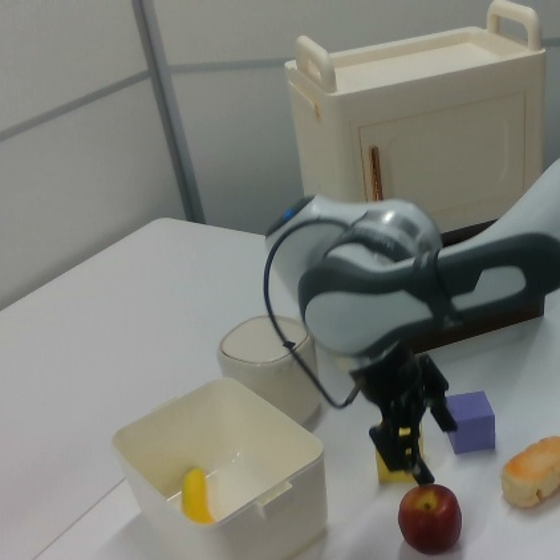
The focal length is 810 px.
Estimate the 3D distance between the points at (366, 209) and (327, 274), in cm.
11.5
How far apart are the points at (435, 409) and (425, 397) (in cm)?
5.1
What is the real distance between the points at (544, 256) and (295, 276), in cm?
28.8
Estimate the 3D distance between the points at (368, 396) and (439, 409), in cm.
12.1
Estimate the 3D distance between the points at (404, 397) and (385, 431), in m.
0.055
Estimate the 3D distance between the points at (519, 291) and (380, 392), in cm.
27.8
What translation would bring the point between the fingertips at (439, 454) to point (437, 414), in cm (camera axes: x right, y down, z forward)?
-0.2, -4.5, 2.4
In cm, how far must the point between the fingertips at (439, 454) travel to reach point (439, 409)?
5.5
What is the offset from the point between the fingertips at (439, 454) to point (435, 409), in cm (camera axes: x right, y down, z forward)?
-0.4, -5.2, 2.0
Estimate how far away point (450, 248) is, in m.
0.675
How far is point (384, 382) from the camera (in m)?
0.884
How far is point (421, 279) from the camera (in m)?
0.677
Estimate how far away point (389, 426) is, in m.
0.879
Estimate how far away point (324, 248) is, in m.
0.815
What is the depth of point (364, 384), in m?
0.893
